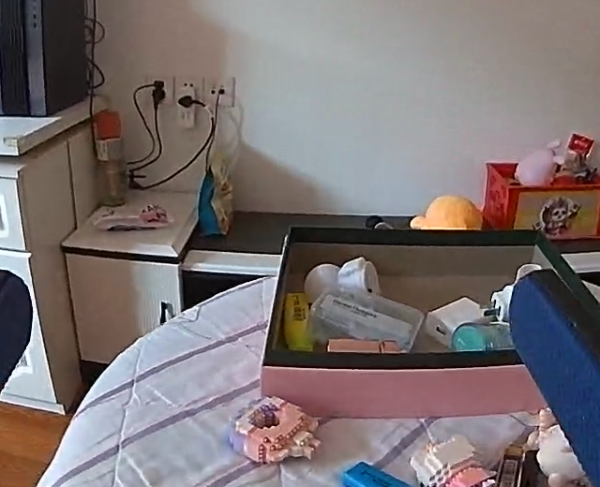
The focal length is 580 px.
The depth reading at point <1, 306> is 0.096 m.
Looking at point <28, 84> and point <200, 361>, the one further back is point <28, 84>.
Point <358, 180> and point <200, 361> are 1.230 m apart.
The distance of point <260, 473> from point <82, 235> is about 1.153 m.
